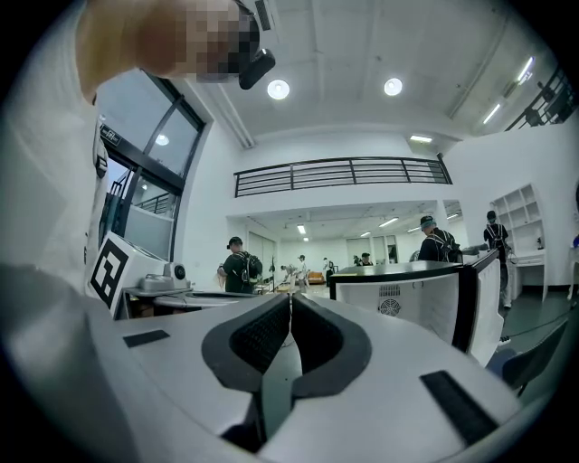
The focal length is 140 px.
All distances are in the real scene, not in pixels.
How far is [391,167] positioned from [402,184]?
59.0 centimetres

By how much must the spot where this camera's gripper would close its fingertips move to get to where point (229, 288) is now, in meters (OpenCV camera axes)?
(-0.960, 0.920, 1.827)

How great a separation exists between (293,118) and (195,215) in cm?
334.3

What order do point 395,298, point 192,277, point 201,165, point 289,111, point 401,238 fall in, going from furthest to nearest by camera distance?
1. point 401,238
2. point 289,111
3. point 201,165
4. point 192,277
5. point 395,298

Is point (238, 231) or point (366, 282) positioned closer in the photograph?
point (366, 282)

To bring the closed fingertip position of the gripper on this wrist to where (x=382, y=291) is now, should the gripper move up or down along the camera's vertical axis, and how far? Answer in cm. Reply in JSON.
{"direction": "down", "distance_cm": 23.1}

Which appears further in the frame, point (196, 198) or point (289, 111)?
point (289, 111)

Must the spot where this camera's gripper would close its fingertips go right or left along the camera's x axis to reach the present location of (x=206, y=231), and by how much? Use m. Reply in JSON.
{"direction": "left", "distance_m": 1.761}

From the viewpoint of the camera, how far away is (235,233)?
3.623 m

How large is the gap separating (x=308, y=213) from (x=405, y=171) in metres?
2.881

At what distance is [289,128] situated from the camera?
3385mm

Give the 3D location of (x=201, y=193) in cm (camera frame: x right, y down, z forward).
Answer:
(-183.4, -68.7, 247.0)

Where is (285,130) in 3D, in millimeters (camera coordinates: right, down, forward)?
(-167, -2737, 3444)

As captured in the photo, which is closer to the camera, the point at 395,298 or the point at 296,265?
the point at 395,298

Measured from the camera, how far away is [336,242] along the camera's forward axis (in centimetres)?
539.7

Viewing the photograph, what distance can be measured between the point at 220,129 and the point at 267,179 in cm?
181.5

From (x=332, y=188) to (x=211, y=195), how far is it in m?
2.700

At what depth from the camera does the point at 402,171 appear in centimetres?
284.5

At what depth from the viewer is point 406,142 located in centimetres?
297.1

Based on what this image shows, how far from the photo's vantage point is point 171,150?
2.036m

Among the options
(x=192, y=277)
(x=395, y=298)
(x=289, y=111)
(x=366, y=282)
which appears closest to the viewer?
(x=366, y=282)

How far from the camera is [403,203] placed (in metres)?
2.788

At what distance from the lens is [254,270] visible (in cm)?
195.0

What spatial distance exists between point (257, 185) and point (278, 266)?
349.1 centimetres

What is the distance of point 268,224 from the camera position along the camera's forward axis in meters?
4.691

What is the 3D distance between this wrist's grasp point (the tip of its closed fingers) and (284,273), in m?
5.738

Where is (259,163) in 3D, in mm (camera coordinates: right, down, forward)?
(-894, -1772, 3577)
